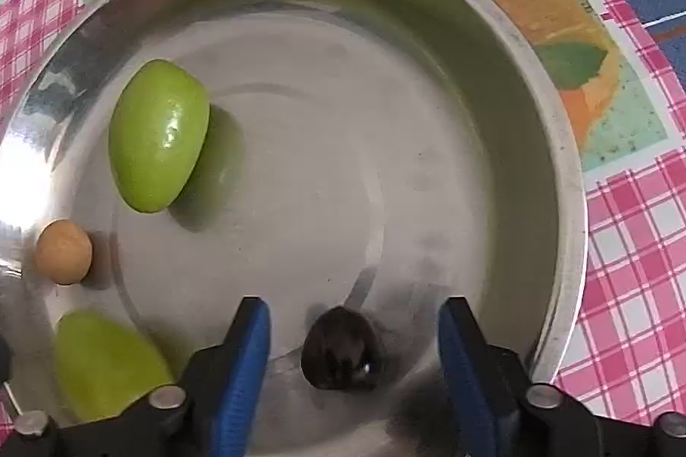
proximity winner the dark fruit vs the green mango: The dark fruit.
camera-to-steel bowl distance: 0.128 metres.
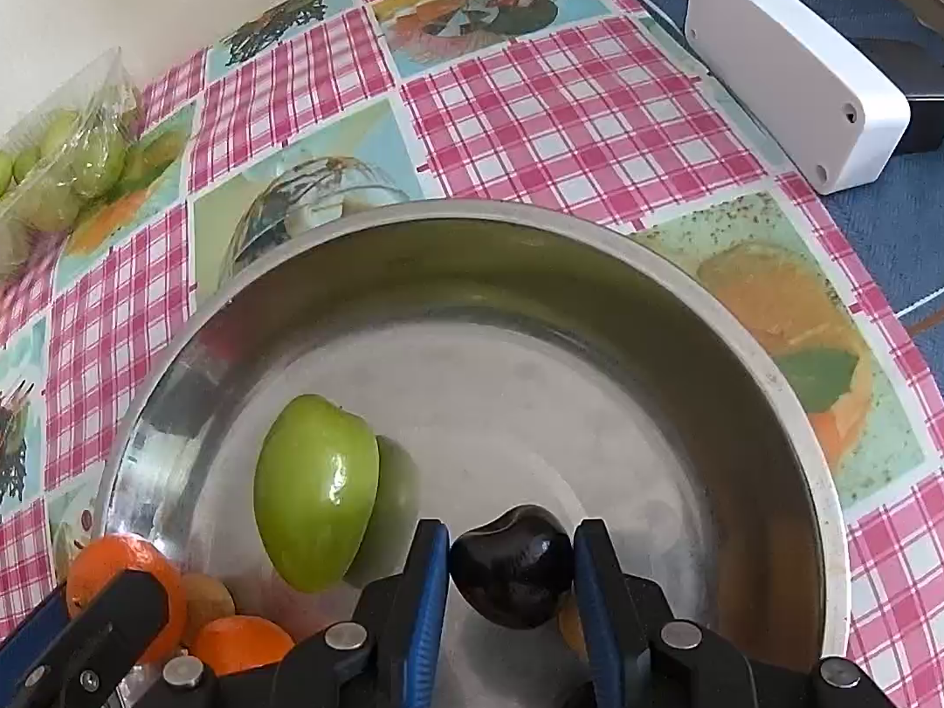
camera-to-dark plum distance: 0.112 metres.
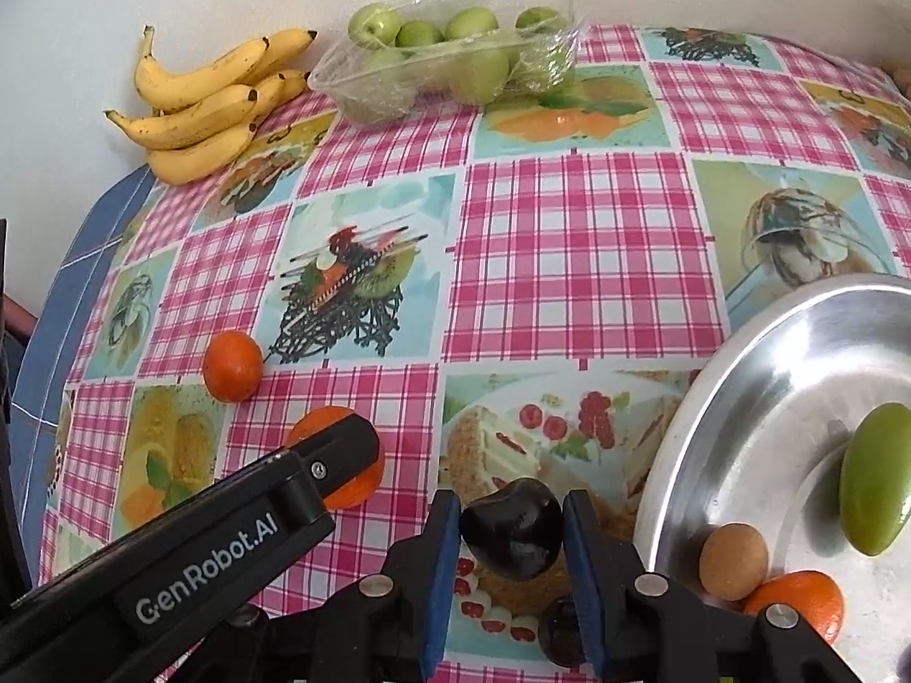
camera-to-silver tray distance: 0.140 metres.
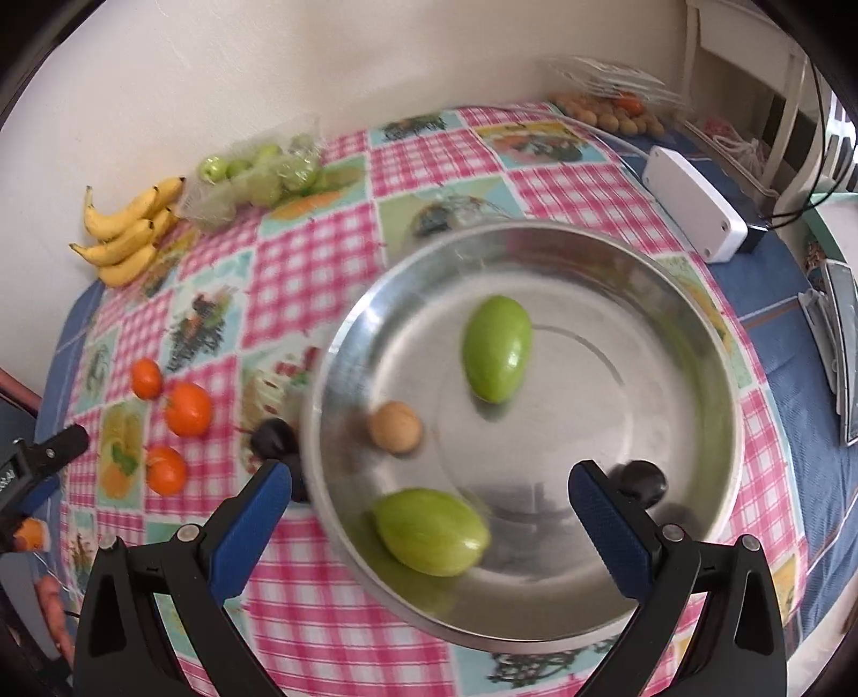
camera-to-metal bowl distance: 0.183 metres.
